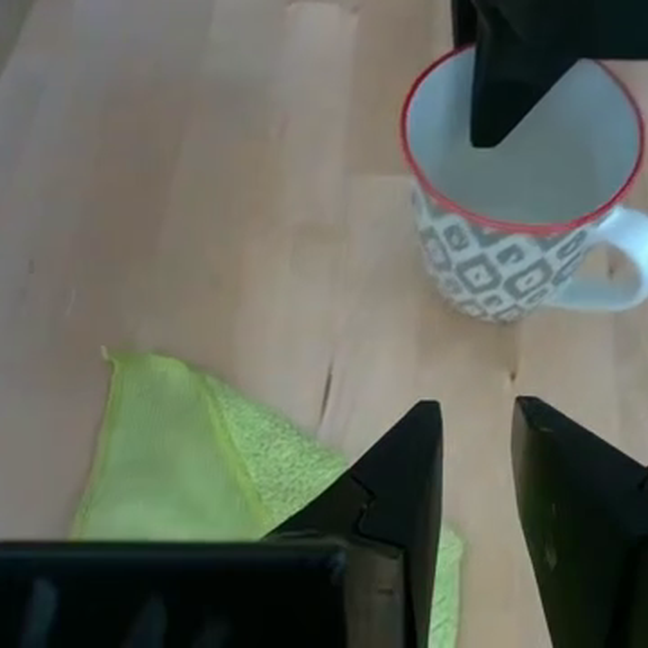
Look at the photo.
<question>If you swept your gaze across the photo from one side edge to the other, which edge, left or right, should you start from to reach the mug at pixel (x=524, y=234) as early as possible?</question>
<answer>right</answer>
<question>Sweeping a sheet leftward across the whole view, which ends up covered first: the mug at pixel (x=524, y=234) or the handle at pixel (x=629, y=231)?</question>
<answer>the handle</answer>
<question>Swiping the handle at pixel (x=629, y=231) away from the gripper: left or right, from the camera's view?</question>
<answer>right</answer>
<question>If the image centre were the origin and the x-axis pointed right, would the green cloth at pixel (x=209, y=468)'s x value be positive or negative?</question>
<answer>negative</answer>
